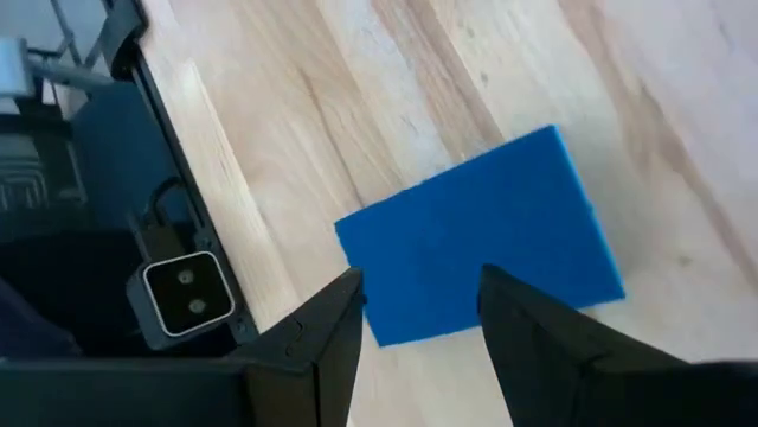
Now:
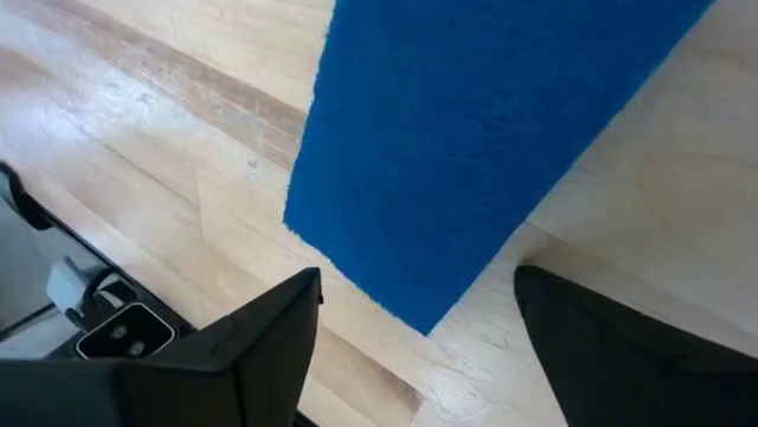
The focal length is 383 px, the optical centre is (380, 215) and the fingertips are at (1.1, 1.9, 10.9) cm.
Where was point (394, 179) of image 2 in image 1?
out of view
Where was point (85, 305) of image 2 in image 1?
[150, 215]
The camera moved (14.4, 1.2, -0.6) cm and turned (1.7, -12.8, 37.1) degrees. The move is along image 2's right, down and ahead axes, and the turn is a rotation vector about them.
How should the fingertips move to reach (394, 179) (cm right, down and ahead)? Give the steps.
Match in image 1: out of view, so can't triangulate
Depth ≈ 10.4 cm
Right of the camera = (x − centre x) × depth ÷ focal length = (394 − 380) × 10.4 ÷ 383 = 0.4 cm
Down from the camera = (y − centre y) × depth ÷ focal length = (179 − 215) × 10.4 ÷ 383 = -1.0 cm
Offset = (right, down, depth) − fingertips = (0.4, -1.0, 10.4) − (1.1, 1.9, 10.9) = (-0.7, -2.9, -0.5) cm
Between the fingers? no
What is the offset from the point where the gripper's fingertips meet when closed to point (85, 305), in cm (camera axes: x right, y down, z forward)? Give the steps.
Match in image 1: (150, 215)
Lens distortion: small
With the camera's turn undone = (150, 215) rotated by (-1.7, 12.8, -37.1) degrees = (293, 327)
Shift in x = 293 − 85 = 208 px
Pixels from centre = 293 − 380 = -87 px
Depth = (focal length × move right − pixels from centre × move ahead) ÷ shift = (383 × 14.4 − (-87) × (-0.6)) ÷ 208 = (5515.2 − 52.2) ÷ 208 = 5463 ÷ 208 = 26.3 cm
Right of the camera ≈ -20.5 cm
Down from the camera ≈ 6.3 cm
Offset = (right, down, depth) − fingertips = (-20.5, 6.3, 26.3) − (1.1, 1.9, 10.9) = (-21.6, 4.4, 15.4) cm
Between the fingers? no
